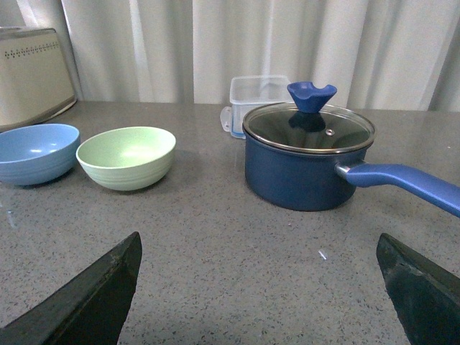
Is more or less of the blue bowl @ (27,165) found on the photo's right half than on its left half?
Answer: less
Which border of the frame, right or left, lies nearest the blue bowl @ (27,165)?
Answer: left
